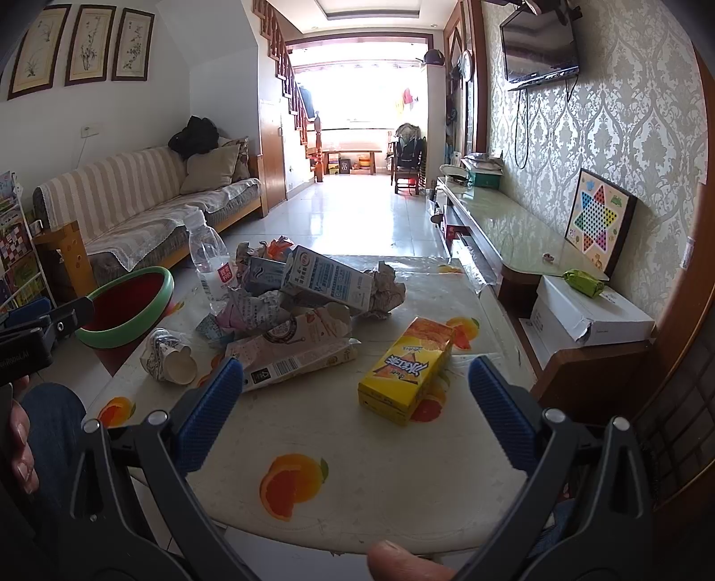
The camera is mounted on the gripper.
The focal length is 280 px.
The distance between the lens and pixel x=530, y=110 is 102.2 centimeters.
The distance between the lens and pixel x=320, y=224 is 218.2 centimeters.
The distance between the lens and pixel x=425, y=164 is 297.3 centimeters.
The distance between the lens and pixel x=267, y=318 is 29.3 centimeters.
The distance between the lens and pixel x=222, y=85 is 188.7 centimeters.
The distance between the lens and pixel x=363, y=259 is 57.1 centimeters.
